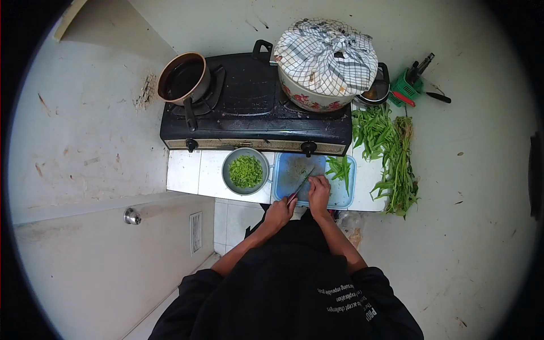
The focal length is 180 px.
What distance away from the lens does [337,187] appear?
634 millimetres

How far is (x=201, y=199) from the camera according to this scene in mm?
1258

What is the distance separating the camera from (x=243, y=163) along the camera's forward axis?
0.605 meters

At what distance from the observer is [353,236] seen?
103.5 cm

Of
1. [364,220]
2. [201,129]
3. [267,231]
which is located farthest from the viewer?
[364,220]

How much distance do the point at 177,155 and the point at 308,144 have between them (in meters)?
0.548

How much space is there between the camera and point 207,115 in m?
0.538

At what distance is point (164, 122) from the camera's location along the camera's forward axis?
1.809ft

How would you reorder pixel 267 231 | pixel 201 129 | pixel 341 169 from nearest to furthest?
pixel 267 231, pixel 201 129, pixel 341 169

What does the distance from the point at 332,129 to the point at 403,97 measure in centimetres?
39.8

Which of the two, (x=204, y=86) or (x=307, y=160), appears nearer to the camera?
(x=204, y=86)

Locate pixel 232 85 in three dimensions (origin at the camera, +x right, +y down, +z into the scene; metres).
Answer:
(-0.154, -0.317, 0.536)

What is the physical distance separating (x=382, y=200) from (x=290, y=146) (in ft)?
1.466

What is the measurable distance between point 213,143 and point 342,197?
20.48 inches

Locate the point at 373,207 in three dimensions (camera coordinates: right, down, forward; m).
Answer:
(0.402, 0.130, 0.634)

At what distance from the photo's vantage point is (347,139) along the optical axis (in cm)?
53.1

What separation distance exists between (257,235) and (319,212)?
20.2 centimetres

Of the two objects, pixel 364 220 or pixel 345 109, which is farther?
pixel 364 220

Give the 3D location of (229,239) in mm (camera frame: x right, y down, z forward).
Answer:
(-434, 583, 1514)

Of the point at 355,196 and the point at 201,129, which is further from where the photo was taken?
the point at 355,196

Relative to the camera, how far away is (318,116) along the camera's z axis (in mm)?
522

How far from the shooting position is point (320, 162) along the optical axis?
24.50 inches

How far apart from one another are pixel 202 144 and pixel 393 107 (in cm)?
85.1
